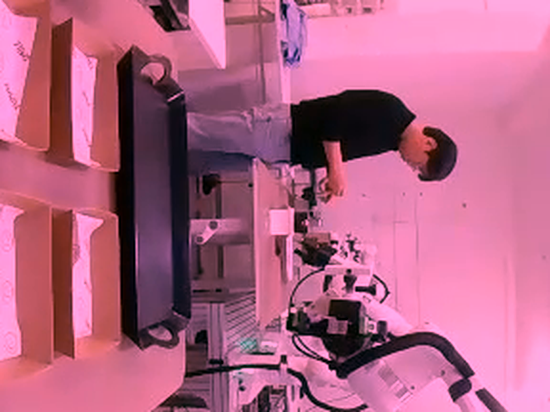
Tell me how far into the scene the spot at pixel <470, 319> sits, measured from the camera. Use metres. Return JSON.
{"result_m": 4.64}
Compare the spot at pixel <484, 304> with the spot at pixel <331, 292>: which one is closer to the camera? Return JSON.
{"result": "spot at pixel <331, 292>"}
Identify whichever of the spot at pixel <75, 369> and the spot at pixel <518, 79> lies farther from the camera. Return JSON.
{"result": "spot at pixel <518, 79>"}
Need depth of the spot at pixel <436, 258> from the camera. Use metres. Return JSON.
{"result_m": 4.72}
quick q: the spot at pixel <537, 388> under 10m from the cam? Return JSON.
{"result": true}
